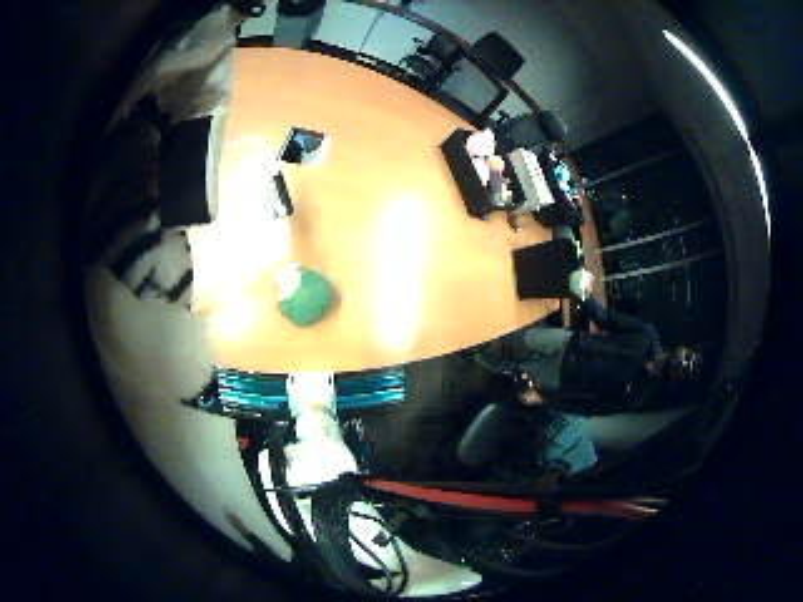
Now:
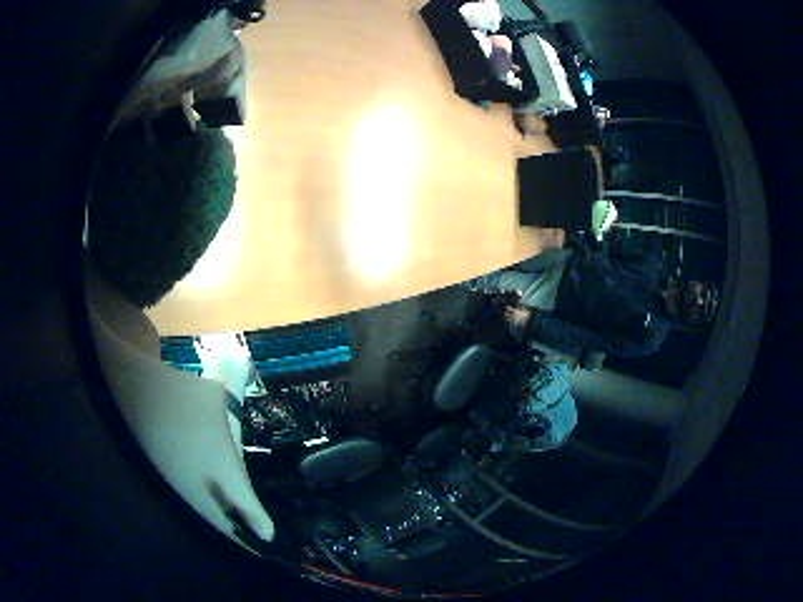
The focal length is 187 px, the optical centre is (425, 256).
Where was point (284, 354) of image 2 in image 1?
[352, 393]
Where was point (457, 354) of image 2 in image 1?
[477, 412]
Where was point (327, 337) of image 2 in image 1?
[382, 382]
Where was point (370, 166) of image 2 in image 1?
[421, 273]
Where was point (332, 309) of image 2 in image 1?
[397, 360]
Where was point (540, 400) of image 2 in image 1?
[558, 445]
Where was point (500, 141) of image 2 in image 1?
[499, 237]
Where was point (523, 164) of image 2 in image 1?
[516, 254]
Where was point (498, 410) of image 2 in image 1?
[518, 462]
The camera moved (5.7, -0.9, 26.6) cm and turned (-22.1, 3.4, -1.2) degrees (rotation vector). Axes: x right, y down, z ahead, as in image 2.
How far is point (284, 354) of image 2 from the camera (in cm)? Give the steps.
Same point in image 1: (352, 393)
Lens distortion: too large to triangulate
Depth ≈ 32.0 cm
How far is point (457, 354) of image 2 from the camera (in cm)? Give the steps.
Same point in image 1: (477, 412)
Lens distortion: too large to triangulate
Depth ≈ 101.9 cm
